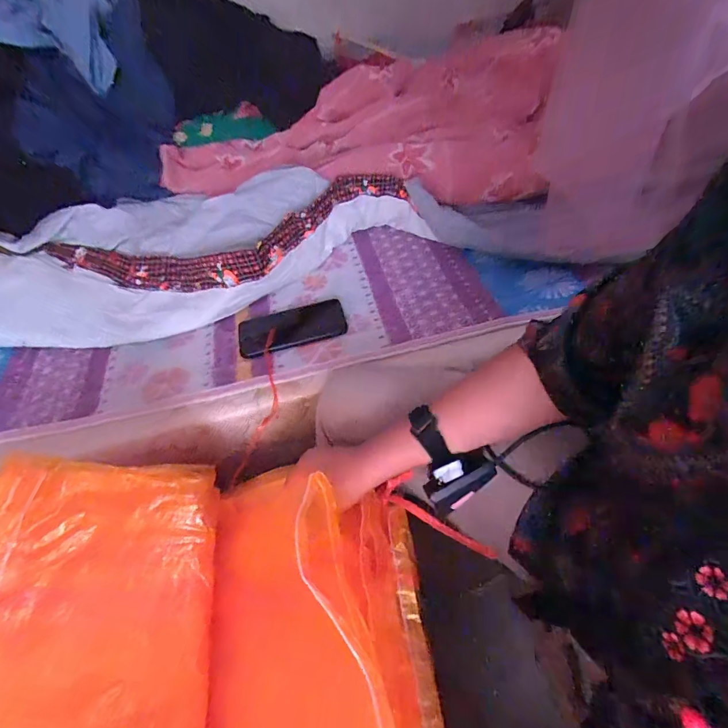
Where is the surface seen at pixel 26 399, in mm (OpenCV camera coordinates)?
(-487, 52, 578)

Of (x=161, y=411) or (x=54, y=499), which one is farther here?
(x=161, y=411)

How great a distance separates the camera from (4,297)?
0.61m

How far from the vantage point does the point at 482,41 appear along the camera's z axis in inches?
23.68

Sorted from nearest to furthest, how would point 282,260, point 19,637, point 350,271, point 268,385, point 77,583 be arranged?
point 19,637, point 77,583, point 268,385, point 282,260, point 350,271

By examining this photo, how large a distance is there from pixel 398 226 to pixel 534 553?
0.52 meters

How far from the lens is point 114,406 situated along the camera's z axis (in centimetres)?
55.8

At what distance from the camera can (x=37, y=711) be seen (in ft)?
0.92

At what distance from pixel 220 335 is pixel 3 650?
412mm

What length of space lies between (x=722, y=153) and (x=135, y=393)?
2.695 feet

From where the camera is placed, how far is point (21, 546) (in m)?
0.33

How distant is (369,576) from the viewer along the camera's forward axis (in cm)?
34.9

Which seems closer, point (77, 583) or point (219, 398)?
point (77, 583)

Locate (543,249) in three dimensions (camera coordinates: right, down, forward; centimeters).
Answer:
(27.2, -17.4, 60.8)

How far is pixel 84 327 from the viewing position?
2.024ft

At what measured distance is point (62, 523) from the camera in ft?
1.15

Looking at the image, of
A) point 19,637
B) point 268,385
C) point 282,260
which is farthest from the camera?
point 282,260

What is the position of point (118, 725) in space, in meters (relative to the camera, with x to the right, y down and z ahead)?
(-0.180, 0.265, 0.294)

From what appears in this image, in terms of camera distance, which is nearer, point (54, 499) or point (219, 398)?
point (54, 499)

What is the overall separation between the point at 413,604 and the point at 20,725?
286 millimetres

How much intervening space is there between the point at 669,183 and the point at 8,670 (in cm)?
83.4

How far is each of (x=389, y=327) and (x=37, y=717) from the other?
1.640 ft

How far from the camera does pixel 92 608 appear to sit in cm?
32.9
